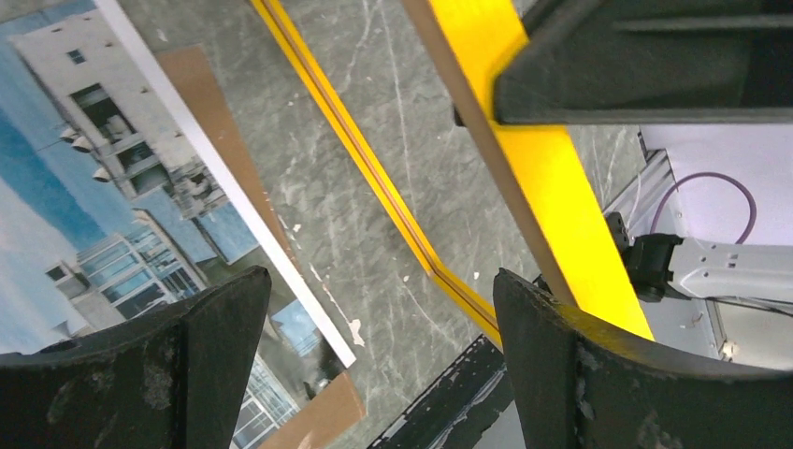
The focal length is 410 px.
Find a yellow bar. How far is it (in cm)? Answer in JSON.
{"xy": [471, 32], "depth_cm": 9.7}
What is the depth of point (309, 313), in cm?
40.7
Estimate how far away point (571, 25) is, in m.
0.10
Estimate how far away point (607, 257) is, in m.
0.12
